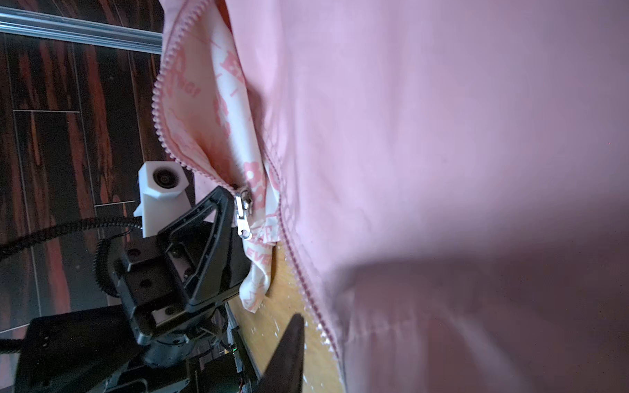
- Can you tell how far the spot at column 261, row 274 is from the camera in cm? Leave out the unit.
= 19.2
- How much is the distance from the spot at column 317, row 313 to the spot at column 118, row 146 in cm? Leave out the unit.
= 79.6
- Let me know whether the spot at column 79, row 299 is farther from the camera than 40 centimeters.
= Yep.
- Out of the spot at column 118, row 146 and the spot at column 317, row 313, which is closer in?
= spot at column 317, row 313
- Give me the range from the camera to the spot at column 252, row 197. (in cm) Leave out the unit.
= 14.4
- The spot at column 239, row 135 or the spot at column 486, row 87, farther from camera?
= spot at column 239, row 135
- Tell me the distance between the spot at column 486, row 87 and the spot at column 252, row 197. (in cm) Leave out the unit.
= 12.6
